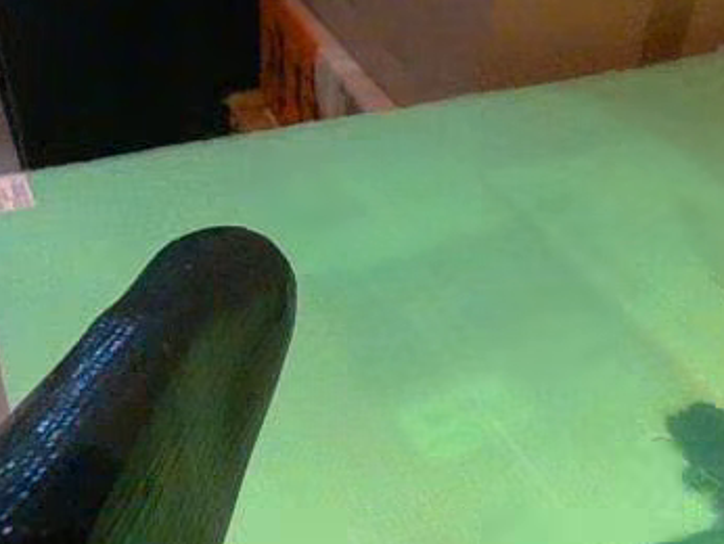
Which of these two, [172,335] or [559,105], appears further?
[559,105]

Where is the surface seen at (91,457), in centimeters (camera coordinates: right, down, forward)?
(-1.9, 1.3, 6.5)

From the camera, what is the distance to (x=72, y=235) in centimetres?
37.9

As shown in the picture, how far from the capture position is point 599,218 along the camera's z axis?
415 millimetres

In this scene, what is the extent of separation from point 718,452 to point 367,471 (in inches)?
5.10

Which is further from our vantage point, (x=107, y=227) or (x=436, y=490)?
(x=107, y=227)

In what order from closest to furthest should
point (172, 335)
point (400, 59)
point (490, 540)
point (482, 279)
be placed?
1. point (172, 335)
2. point (490, 540)
3. point (482, 279)
4. point (400, 59)

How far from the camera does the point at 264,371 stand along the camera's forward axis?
0.315 feet

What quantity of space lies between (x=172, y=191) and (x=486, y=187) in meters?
0.152

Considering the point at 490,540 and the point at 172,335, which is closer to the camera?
the point at 172,335

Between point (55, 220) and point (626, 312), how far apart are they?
25.0 cm

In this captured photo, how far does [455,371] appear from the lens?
33.1 cm

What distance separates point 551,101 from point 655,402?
0.789ft

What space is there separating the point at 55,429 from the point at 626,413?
0.927 ft

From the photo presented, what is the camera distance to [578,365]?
0.336 metres

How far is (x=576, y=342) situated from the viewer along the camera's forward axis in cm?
34.6

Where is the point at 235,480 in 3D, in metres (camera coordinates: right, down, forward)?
(-0.013, 0.021, 0.092)

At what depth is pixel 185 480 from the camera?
0.251 feet

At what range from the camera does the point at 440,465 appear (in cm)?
29.6

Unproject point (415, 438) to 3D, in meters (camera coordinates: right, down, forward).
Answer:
(0.020, 0.058, 0.305)

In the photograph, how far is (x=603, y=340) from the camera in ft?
1.143

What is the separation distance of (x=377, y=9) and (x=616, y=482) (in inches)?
18.16

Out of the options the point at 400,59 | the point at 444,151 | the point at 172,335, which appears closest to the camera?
the point at 172,335
